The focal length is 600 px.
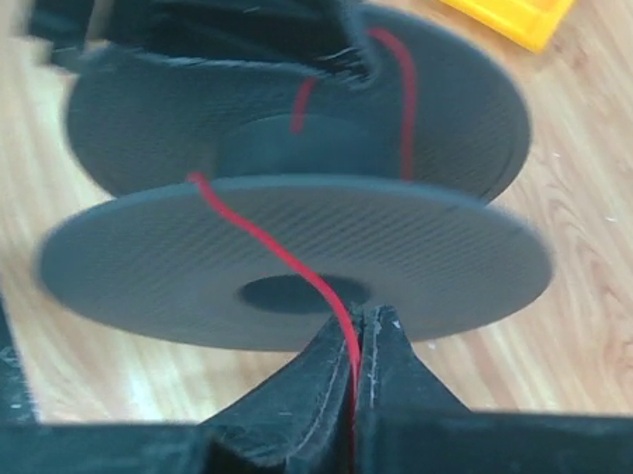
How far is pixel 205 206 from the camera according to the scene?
169 mm

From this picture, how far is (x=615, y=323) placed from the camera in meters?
0.407

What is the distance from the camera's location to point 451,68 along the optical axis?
204 millimetres

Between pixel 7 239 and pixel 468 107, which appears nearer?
pixel 468 107

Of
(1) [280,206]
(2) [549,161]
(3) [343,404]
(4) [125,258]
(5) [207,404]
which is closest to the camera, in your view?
(3) [343,404]

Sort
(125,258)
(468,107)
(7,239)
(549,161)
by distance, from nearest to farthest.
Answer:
(125,258) < (468,107) < (7,239) < (549,161)

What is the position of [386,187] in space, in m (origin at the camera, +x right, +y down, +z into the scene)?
(0.020, -0.014, 0.164)

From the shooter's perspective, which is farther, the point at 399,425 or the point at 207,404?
the point at 207,404

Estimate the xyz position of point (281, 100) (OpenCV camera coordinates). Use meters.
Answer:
(-0.011, -0.047, 0.213)

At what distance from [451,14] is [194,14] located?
0.372m

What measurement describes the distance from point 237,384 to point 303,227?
229mm

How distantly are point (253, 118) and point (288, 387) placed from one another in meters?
0.143

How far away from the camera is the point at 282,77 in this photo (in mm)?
204

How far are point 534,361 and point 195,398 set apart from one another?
0.728 ft

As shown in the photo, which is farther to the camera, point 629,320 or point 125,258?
point 629,320

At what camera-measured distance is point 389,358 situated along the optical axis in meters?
0.103

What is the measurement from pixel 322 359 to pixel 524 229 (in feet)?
0.355

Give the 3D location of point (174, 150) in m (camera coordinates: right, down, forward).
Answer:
(-0.052, -0.032, 0.231)

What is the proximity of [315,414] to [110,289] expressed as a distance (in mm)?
150

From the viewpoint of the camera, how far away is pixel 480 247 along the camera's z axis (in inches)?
7.49

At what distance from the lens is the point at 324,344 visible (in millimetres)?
113

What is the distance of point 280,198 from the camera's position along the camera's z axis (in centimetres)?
16.4

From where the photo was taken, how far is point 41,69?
0.449 metres
